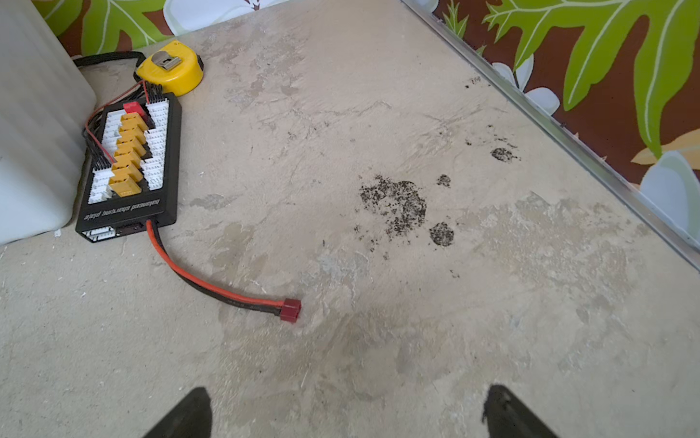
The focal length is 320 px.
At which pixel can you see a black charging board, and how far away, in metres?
(130, 168), 0.260 metres

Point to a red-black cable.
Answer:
(213,288)

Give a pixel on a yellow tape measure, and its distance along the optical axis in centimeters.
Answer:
(171, 67), 32.5 centimeters

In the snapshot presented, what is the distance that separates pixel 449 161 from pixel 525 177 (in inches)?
2.44

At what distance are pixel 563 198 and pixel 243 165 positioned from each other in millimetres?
267

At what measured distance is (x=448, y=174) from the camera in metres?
0.28

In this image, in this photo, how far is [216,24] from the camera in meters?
0.41

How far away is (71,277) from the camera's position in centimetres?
24.1

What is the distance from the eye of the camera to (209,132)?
31.2cm

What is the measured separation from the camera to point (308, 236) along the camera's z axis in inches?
9.82

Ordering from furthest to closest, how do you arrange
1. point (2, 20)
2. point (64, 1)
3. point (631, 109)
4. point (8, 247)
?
point (64, 1)
point (631, 109)
point (8, 247)
point (2, 20)

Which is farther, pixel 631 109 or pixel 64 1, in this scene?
pixel 64 1

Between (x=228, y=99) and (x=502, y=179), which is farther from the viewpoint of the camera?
(x=228, y=99)

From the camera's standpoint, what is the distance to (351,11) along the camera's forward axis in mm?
413

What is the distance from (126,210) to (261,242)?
4.21 inches

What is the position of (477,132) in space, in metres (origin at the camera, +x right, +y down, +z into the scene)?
(0.116, -0.074, 0.297)

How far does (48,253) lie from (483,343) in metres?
0.33

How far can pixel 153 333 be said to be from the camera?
217 millimetres

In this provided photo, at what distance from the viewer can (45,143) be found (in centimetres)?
24.5

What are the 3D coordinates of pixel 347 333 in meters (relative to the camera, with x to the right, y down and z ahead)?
(-0.002, 0.070, 0.213)
